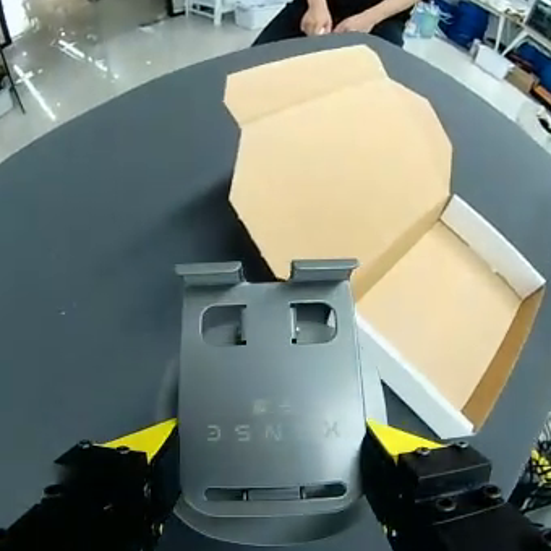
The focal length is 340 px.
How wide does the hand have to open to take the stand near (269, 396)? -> I'd say 2 in.
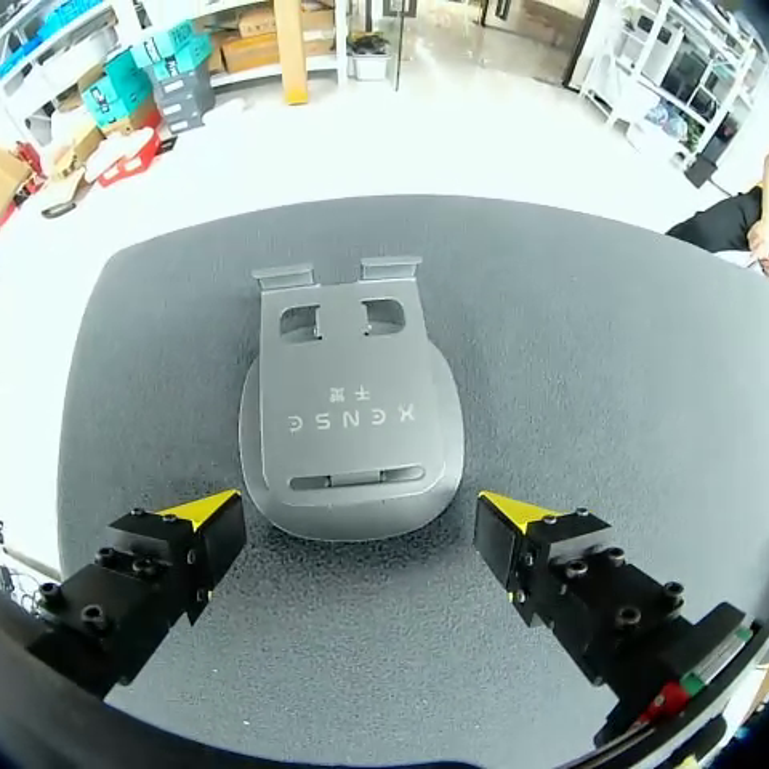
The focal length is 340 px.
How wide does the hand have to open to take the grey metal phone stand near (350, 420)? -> I'd say 3 in.
